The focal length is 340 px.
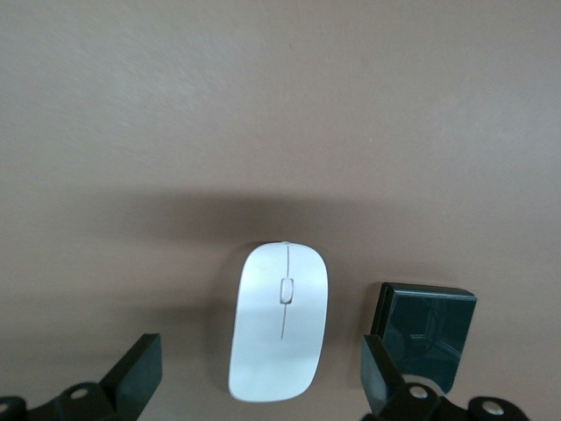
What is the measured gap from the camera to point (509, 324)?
285 mm

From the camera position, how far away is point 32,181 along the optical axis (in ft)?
0.599

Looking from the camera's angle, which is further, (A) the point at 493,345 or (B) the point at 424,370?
(A) the point at 493,345

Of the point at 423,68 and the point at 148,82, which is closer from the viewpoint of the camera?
the point at 148,82

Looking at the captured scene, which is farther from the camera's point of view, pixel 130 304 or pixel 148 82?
pixel 130 304

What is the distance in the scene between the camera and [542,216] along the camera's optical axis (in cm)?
26.9

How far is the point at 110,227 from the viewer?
0.645 feet

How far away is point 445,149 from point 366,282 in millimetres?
109

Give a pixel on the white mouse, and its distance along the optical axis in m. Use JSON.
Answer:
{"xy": [280, 333], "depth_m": 0.209}

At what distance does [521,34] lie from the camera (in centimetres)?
23.2

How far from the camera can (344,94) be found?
212 millimetres

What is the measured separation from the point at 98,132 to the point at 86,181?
2.8 cm

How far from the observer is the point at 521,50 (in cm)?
23.5

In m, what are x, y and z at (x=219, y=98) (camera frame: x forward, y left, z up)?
(0.196, 0.037, 0.067)

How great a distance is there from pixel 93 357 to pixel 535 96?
35.0cm

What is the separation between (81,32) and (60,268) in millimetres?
129

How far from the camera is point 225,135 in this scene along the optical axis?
0.201 m

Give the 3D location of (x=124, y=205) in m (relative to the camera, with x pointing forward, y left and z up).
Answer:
(0.196, 0.092, 0.005)
